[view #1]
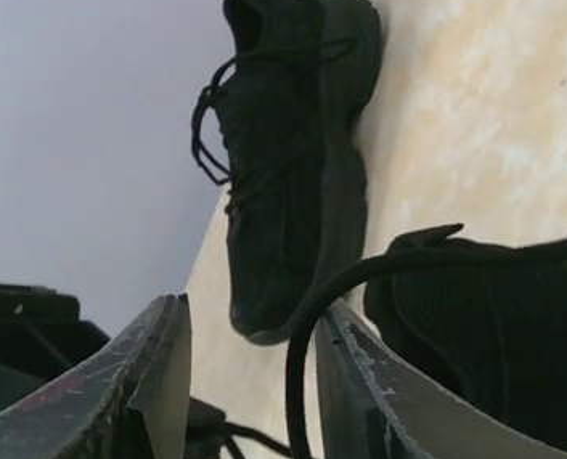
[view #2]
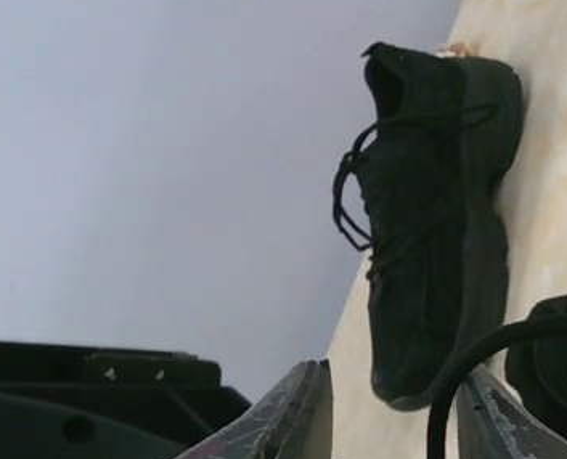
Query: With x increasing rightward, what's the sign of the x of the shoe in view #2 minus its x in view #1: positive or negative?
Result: Positive.
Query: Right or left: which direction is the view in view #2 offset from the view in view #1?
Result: Left.
